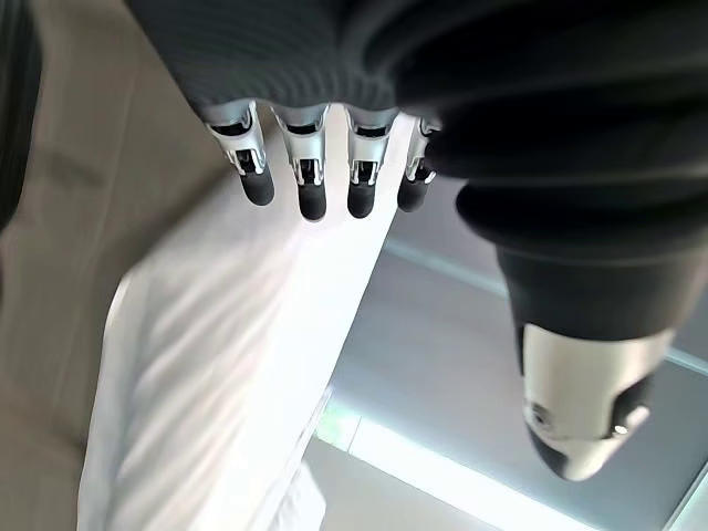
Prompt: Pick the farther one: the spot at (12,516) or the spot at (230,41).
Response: the spot at (12,516)

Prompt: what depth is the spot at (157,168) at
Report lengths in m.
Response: ~0.344 m

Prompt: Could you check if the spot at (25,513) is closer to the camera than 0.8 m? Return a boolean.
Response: true

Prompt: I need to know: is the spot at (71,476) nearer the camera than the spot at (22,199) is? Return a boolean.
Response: false

